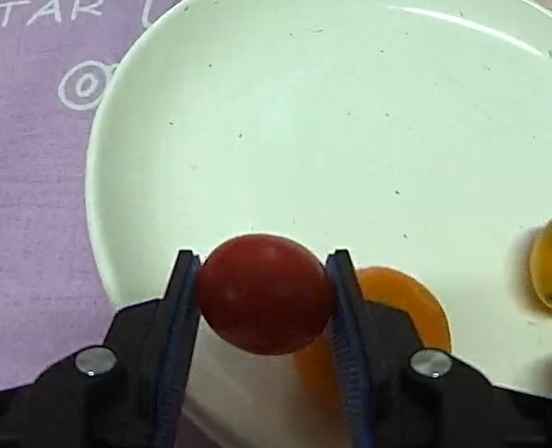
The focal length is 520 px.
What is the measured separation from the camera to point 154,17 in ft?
0.78

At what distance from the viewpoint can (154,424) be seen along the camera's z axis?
73mm

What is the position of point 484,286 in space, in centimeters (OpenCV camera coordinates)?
(7.8, 2.6, 18.6)

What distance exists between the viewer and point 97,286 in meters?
0.17

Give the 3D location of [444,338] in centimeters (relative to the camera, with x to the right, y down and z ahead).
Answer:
(4.7, 3.4, 14.0)

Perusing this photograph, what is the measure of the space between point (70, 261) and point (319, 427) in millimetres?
102

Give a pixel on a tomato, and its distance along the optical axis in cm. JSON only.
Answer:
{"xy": [265, 306], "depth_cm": 10.6}

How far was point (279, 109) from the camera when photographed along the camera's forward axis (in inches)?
8.60

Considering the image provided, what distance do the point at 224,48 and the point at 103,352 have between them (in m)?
0.17

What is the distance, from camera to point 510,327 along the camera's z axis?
178 millimetres

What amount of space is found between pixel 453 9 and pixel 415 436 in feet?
0.78

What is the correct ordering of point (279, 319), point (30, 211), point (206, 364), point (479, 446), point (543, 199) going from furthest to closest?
point (543, 199), point (30, 211), point (206, 364), point (279, 319), point (479, 446)

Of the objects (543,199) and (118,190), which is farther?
(543,199)

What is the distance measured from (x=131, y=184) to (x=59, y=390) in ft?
0.36

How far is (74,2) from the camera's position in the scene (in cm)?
23.9

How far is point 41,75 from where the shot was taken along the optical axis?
214 millimetres

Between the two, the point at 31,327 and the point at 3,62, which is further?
the point at 3,62

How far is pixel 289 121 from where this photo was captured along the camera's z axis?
8.54 inches
